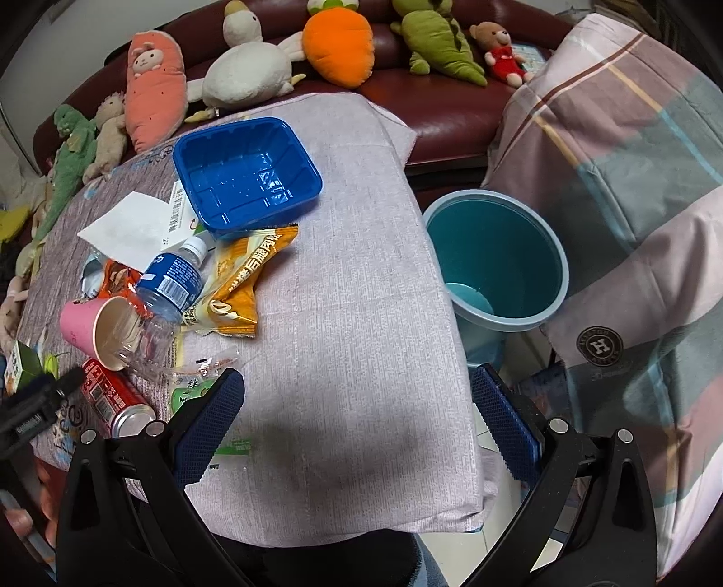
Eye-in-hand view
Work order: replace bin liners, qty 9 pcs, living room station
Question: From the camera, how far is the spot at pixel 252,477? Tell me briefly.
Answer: Somewhere near 174 millimetres.

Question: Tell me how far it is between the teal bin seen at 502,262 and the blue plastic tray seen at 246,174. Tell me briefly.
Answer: approx 458 millimetres

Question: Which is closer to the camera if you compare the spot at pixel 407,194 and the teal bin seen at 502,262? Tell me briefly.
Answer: The spot at pixel 407,194.

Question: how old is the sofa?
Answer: Can't tell from the photo

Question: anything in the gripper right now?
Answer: No, jaws are empty

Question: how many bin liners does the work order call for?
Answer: It calls for 9 pcs.

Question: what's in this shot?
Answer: A cloth-covered table with a blue tray, a paper cup, a can and assorted packaging on it, a teal bin and a plaid blanket to the right, and plush toys on a dark red sofa behind.

